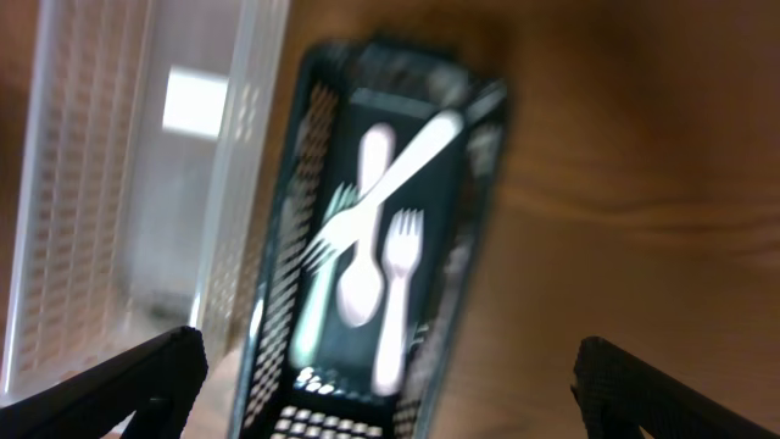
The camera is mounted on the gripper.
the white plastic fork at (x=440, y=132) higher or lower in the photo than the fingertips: higher
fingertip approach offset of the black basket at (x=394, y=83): 9.0 inches
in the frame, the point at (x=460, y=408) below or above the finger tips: below
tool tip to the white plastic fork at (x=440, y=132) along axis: 9.3 inches
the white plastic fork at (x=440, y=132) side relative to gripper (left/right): right
